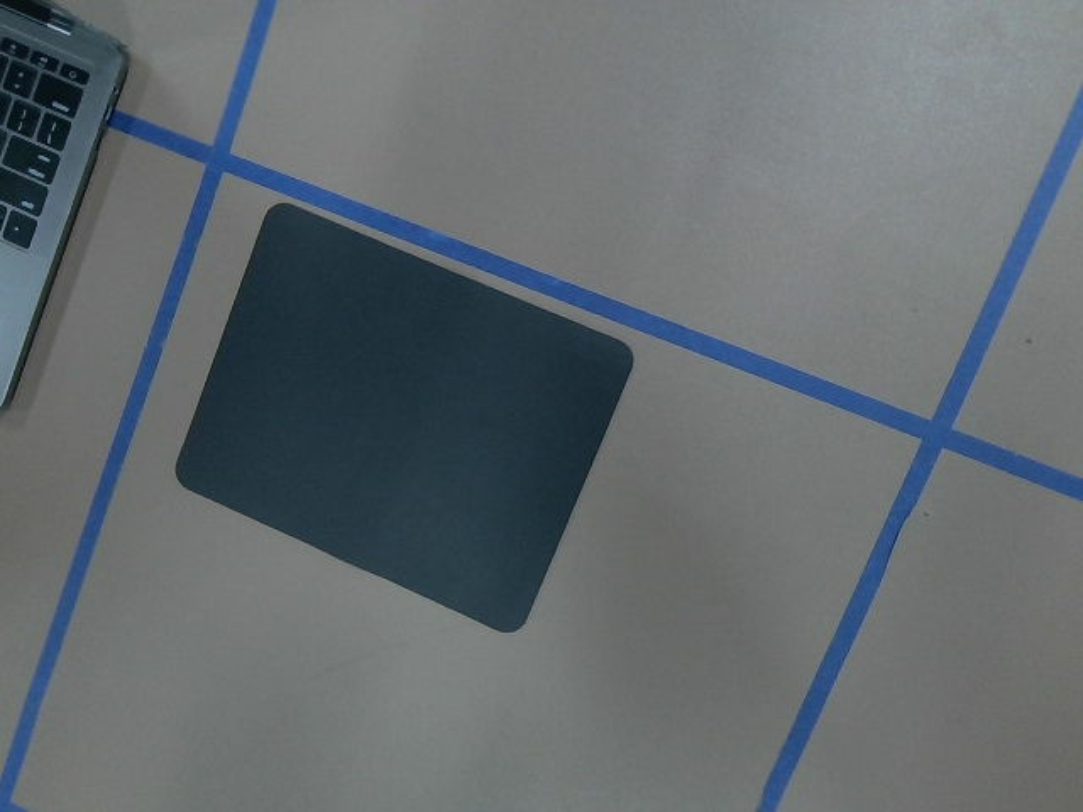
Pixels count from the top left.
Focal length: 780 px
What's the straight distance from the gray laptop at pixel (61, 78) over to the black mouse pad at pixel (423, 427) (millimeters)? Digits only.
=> 268
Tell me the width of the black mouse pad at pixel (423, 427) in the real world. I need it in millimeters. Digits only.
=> 207
